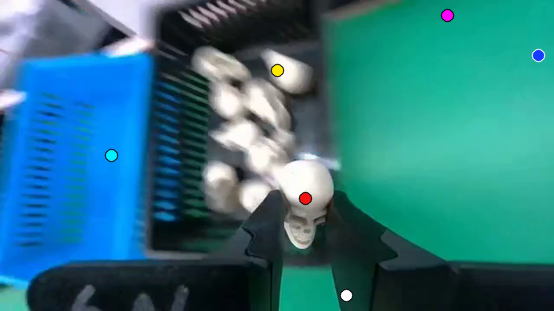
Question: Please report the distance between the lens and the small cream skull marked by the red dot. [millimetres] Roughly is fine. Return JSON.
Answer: {"value_mm": 98}

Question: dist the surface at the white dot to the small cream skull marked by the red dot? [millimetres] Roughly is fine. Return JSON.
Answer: {"value_mm": 33}

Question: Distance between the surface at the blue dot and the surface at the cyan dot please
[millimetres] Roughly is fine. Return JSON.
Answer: {"value_mm": 290}

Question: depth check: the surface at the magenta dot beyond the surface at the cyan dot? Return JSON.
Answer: {"value": false}

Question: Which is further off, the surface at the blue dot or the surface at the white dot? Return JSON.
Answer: {"value": "surface at the blue dot"}

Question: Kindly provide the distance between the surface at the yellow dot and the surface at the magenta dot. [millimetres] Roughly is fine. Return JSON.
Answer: {"value_mm": 104}

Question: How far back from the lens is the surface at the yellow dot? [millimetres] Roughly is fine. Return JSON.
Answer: {"value_mm": 184}

